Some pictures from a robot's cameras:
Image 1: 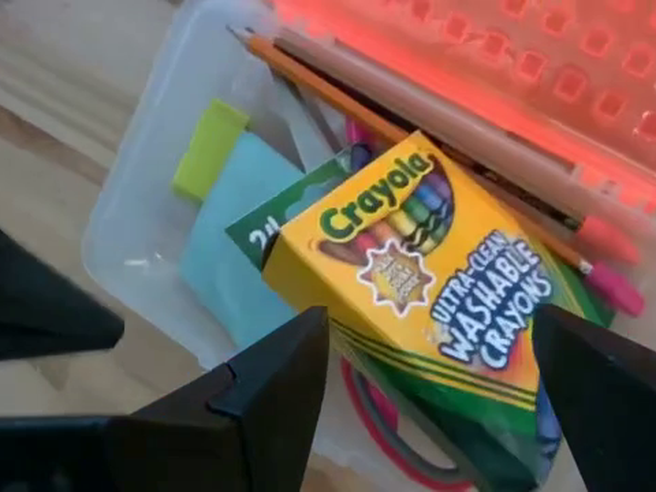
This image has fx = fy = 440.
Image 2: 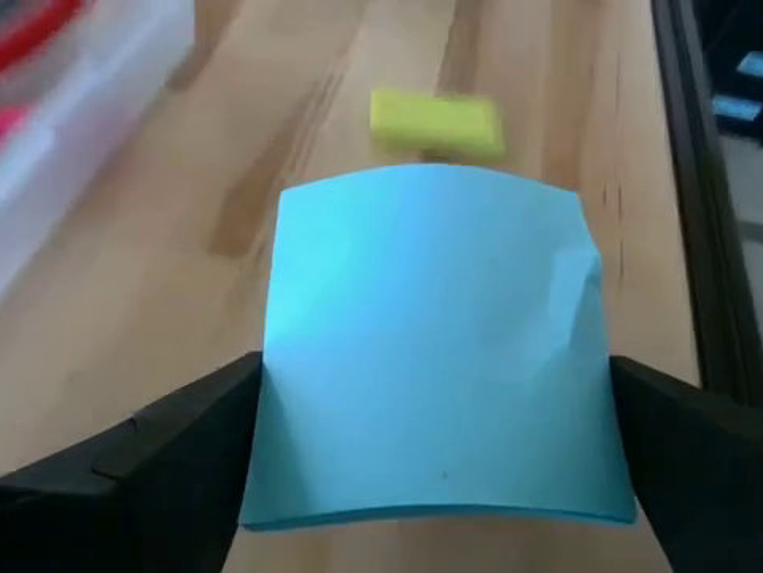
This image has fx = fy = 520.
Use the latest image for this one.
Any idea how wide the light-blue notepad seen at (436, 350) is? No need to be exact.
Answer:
6 centimeters wide.
